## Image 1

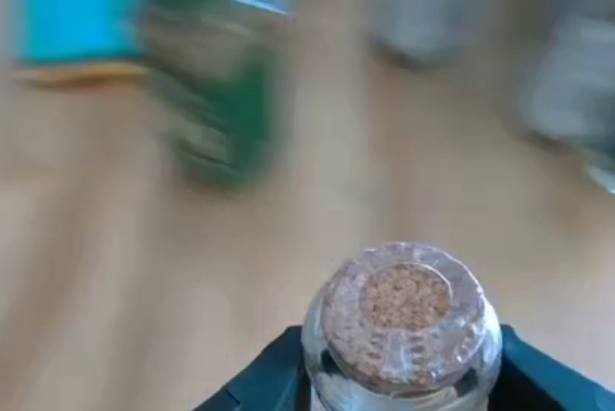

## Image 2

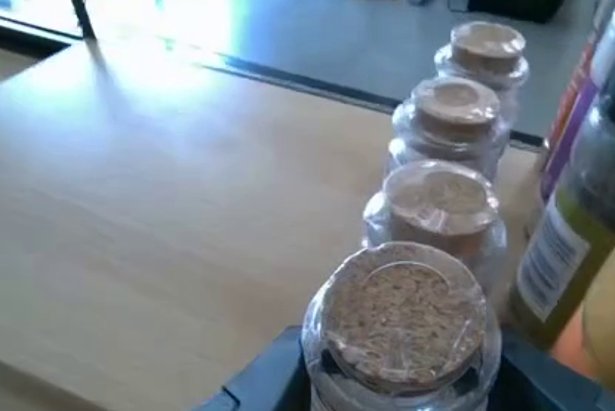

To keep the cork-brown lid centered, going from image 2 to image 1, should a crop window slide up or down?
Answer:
down
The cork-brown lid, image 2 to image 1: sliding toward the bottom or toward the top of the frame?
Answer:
toward the bottom
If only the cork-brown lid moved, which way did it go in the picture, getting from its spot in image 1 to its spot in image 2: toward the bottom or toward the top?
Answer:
toward the top
